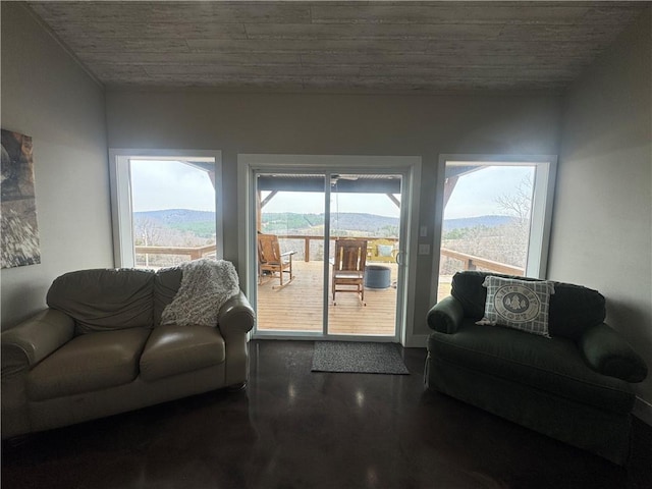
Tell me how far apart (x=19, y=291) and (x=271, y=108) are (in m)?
2.51

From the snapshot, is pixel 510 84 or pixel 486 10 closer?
pixel 486 10

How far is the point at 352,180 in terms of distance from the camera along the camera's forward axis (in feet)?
9.64

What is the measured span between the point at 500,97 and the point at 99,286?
397 cm

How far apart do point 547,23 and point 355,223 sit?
7.05ft

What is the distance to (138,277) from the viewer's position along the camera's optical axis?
240 cm

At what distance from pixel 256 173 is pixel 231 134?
436 mm

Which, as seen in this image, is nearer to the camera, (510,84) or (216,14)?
(216,14)

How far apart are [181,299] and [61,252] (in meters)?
1.08

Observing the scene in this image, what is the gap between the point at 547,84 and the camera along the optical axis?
260cm

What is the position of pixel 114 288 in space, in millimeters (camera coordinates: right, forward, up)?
(-1744, 2305, -366)

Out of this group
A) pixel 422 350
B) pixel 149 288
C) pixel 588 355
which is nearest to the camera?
pixel 588 355

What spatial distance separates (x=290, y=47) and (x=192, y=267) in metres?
2.06

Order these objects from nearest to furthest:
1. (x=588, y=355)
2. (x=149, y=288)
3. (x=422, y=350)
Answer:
1. (x=588, y=355)
2. (x=149, y=288)
3. (x=422, y=350)

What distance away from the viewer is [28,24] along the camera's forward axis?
2039mm

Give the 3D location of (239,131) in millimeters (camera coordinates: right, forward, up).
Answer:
(-866, 2809, 1132)

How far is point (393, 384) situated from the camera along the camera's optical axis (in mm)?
2320

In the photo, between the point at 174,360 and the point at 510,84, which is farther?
the point at 510,84

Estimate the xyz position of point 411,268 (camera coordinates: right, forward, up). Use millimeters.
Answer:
(889, 2918, -250)

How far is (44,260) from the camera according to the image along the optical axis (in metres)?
2.21

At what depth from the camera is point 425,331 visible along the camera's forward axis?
301 cm

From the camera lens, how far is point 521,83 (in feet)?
8.50

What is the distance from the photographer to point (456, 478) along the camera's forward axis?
149cm
